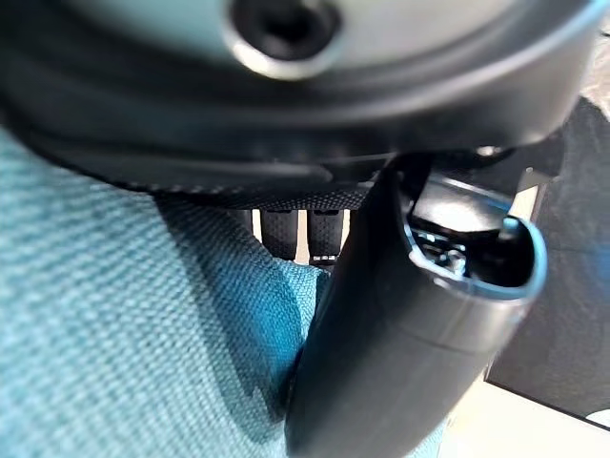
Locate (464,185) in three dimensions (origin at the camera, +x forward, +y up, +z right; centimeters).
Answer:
(6.9, 1.3, 3.5)

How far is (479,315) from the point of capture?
0.203 ft

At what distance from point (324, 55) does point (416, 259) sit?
0.142 feet

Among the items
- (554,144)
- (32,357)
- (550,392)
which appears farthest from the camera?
(550,392)

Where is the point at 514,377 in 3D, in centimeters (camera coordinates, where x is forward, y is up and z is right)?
(73.8, -34.9, 49.8)

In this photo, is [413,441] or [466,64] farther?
[413,441]

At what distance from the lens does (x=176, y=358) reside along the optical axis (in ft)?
0.23

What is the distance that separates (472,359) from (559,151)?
0.185ft

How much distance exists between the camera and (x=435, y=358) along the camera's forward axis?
0.07 metres

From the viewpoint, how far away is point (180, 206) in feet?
0.26

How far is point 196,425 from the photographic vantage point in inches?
2.92

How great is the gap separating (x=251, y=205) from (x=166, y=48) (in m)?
0.05

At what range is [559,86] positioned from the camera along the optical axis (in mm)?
53

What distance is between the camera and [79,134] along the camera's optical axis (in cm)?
5.6

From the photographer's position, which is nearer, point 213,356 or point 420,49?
point 420,49

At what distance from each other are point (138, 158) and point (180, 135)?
0.01 metres

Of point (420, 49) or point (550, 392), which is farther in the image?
point (550, 392)

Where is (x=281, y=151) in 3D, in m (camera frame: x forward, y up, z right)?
(0.063, 0.019, -0.008)

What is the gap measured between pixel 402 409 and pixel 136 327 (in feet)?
0.24

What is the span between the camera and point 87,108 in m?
0.05

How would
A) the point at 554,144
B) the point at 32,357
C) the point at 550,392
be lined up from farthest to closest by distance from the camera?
the point at 550,392 → the point at 554,144 → the point at 32,357

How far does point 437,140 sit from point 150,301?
2.89 inches

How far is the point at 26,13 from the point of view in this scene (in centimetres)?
4.0
